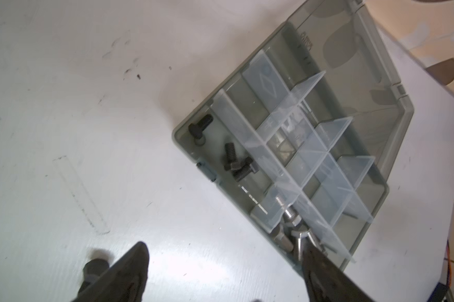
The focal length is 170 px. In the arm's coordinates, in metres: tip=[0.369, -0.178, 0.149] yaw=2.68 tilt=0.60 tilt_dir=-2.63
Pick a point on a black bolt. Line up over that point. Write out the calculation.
Black bolt: at (196, 128)
Where the gripper would land: (185, 199)
Offset right in the picture ~ 0.008 m
Offset up in the picture ~ 0.082 m
Picture right, in the arm's axes = (cos(yaw), sin(yaw)) = (cos(2.68), sin(2.68)) = (-0.895, 0.445)
Picture up, in the arm's axes = (-sin(yaw), cos(yaw)) = (-0.445, -0.895)
Move = offset right * picture right + offset up * picture up = 0.008 * (-0.895, 0.445) + 0.082 * (-0.445, -0.895) = (-0.044, -0.070) m
Target = tip + move = (0.369, -0.178) + (-0.044, -0.070) = (0.325, -0.248) m
Distance to move = sqrt((-0.044)**2 + (-0.070)**2) = 0.083 m
Lined up to begin with (within 0.02 m)? 0.083 >= 0.02, so no
